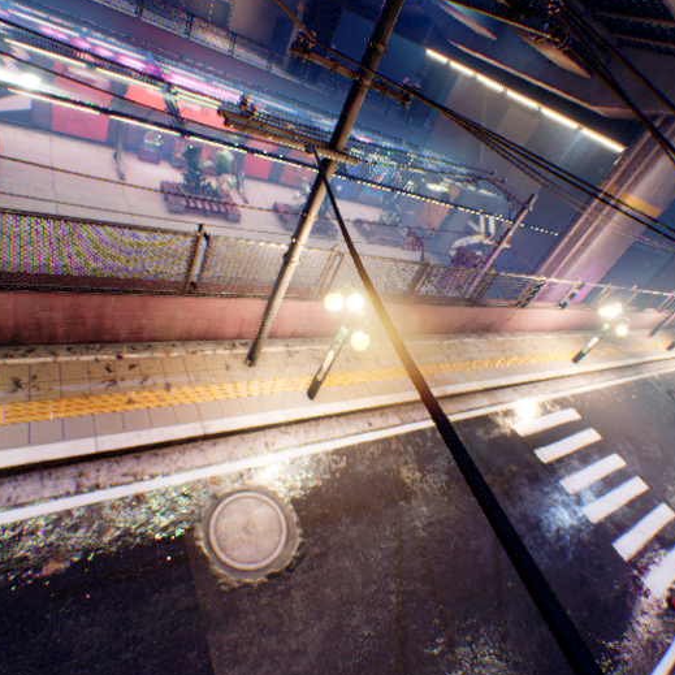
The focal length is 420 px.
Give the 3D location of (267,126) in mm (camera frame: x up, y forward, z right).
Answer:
(2600, 5060, -852)

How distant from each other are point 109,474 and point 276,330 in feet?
12.5

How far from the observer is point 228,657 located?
15.7 ft

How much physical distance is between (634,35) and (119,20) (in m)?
23.8

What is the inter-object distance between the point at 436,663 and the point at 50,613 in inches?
178

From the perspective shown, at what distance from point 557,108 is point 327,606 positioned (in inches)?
805

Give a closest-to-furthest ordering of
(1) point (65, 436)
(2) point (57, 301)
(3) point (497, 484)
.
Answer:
(1) point (65, 436), (2) point (57, 301), (3) point (497, 484)

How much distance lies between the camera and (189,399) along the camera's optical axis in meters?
6.81

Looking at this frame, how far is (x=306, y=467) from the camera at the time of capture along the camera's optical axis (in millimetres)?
6963

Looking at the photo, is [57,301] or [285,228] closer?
[57,301]

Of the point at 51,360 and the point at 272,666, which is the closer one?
the point at 272,666

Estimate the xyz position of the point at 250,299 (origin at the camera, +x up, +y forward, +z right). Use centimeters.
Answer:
(71, 767, -157)

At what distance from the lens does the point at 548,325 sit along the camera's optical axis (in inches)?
580

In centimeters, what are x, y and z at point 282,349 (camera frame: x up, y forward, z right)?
(-22, 859, -109)

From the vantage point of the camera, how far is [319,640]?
5224 mm

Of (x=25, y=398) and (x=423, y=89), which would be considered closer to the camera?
(x=25, y=398)

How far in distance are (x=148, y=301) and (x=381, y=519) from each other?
507 centimetres

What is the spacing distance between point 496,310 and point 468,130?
21.6 ft

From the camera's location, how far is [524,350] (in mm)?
13113

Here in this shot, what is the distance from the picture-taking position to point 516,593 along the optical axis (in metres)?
6.71

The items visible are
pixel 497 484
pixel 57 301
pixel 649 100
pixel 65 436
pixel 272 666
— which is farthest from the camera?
pixel 649 100

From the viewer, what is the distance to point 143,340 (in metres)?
7.24

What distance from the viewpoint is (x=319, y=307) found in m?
8.59
